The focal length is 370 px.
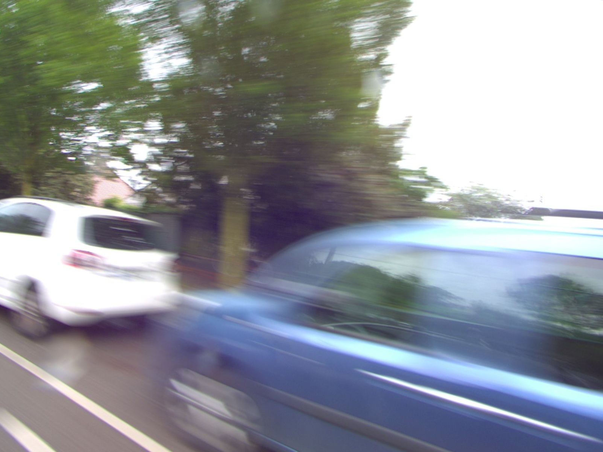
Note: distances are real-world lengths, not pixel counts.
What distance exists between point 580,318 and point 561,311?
69 millimetres

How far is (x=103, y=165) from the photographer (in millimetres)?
11144

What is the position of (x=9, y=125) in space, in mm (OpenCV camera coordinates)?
(-7663, -2538, 9444)

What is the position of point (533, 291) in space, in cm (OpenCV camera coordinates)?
(106, 29, 176)

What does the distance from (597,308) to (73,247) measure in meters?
4.54

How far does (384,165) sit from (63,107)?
820 centimetres

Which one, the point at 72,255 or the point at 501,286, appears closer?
the point at 501,286

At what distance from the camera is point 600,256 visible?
67.3 inches

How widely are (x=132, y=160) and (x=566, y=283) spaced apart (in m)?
12.1

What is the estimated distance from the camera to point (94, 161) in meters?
9.32

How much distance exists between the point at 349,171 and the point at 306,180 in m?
2.56

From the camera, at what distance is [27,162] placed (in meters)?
9.72

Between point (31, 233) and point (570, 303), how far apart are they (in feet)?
17.1

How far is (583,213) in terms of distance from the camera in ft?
6.22

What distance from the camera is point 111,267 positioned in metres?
4.26

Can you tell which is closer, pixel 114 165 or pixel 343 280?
pixel 343 280

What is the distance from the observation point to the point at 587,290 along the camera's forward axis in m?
1.65

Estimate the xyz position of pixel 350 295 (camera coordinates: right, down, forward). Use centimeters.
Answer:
(48, 65, 368)

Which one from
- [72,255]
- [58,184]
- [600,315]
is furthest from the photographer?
[58,184]

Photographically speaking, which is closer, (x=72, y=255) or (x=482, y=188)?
(x=72, y=255)

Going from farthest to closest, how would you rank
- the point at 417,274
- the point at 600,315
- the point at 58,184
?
the point at 58,184, the point at 417,274, the point at 600,315

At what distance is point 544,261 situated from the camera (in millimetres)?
1707

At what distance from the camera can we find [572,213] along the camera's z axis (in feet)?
6.26
